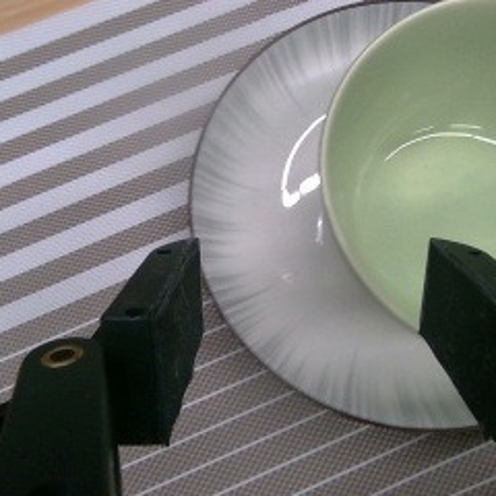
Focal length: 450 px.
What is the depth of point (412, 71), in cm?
16.2
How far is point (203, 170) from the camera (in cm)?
18.8
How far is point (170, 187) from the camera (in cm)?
21.7
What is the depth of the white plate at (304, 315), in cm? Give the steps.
Physical size ≈ 16.2 cm
Opposite edges: (298, 27), (344, 411)
Apparent size = sqrt((344 - 298)^2 + (411 - 27)^2) = 387 px
Depth = focal length * physical size / apparent size = 450 * 16.2 / 387 = 18.8 cm
